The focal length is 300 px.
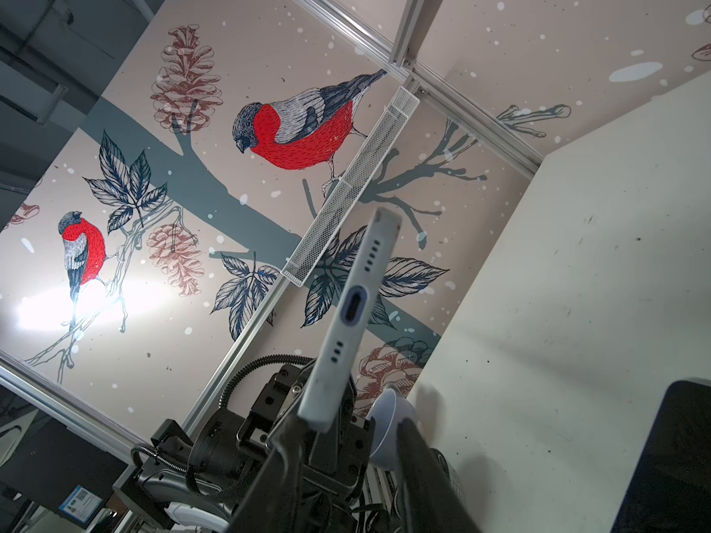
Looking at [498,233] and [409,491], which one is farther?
[498,233]

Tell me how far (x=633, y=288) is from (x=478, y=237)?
430 mm

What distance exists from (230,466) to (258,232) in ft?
1.677

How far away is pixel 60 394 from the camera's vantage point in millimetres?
648

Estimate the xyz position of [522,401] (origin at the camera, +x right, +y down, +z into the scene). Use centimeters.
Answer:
(20.8, 15.8, 38.2)

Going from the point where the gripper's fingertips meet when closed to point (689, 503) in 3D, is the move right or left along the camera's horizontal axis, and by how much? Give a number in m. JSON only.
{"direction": "right", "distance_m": 0.226}

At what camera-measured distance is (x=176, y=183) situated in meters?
0.688

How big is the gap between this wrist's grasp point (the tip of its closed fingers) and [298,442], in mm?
17

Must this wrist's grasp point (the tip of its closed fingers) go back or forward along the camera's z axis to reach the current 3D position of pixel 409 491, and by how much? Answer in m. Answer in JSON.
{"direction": "back", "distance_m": 0.022}

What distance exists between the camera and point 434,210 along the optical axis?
0.746 m

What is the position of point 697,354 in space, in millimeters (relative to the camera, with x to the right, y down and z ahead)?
(281, 67, 252)

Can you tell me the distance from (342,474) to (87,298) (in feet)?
2.452

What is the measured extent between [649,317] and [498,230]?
18.93 inches

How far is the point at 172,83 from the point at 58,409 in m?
0.718

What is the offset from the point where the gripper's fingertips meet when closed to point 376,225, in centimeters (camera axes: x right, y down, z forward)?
(1.0, -6.2, 0.5)

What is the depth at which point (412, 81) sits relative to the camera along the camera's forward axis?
2.341ft

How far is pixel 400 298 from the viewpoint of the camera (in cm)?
73.6

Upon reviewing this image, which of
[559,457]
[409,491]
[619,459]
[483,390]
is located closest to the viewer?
[409,491]

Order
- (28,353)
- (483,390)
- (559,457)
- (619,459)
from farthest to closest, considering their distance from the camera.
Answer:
(28,353) > (483,390) > (559,457) > (619,459)

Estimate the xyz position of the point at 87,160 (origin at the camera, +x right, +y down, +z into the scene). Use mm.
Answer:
(-612, -227, 668)

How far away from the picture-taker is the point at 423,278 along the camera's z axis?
0.742 meters

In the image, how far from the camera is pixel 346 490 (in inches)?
8.36

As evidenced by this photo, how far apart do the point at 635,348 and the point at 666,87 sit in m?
0.424

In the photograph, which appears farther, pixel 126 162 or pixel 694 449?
pixel 126 162

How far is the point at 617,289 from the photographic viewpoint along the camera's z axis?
34.9 cm

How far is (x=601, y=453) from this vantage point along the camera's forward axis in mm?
275
